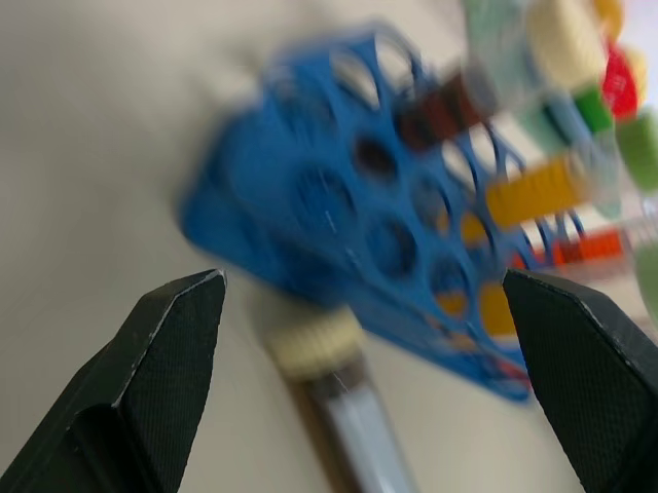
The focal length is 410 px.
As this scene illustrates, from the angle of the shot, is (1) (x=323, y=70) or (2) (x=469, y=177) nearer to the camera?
(1) (x=323, y=70)

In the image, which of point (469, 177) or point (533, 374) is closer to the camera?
point (533, 374)

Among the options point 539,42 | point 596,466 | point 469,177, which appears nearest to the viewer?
point 596,466

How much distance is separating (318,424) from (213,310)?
0.10 m

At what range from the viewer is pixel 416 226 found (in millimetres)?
174

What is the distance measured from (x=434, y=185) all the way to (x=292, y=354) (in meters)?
0.10

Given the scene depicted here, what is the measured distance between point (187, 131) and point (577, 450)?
0.17 metres

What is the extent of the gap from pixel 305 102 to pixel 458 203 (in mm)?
90

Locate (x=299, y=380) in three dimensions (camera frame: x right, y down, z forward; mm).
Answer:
(-12, 52, 162)

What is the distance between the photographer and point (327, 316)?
0.16 metres

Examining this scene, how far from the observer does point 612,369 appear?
0.06m

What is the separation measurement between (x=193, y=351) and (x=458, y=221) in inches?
5.86

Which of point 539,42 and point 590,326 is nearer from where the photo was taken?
point 590,326

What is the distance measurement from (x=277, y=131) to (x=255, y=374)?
0.09 metres

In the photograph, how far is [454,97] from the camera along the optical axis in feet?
0.53

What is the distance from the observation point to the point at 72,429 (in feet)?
0.18

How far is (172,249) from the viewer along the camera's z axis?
0.498ft

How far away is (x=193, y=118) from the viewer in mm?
173

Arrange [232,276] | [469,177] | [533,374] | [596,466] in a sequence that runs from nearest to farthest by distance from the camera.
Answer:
[596,466] < [533,374] < [232,276] < [469,177]

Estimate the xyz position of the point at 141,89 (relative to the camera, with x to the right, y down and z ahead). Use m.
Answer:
(-0.076, -0.064, 0.162)

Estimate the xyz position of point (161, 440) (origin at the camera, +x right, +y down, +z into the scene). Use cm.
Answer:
(-2.7, 3.1, 6.5)

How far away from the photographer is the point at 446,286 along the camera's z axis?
0.18m

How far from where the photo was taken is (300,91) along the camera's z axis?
0.523 feet
